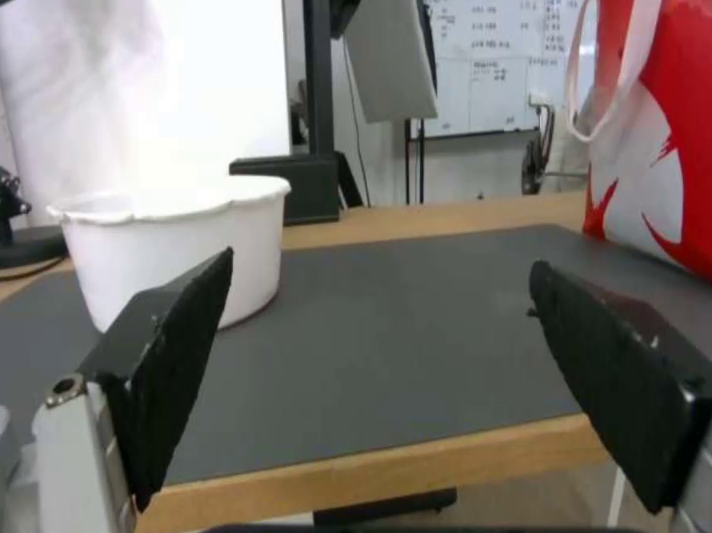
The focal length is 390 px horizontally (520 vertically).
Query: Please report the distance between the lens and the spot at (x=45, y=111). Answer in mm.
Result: Roughly 757 mm
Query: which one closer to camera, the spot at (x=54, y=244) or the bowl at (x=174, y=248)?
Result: The bowl at (x=174, y=248)
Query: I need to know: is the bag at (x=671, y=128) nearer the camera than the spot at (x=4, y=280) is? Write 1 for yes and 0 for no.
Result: 1
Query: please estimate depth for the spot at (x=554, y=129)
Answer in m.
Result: Roughly 2.336 m
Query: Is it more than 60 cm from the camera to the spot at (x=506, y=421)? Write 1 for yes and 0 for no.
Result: 0
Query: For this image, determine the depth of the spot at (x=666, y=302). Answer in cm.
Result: Roughly 38.1 cm
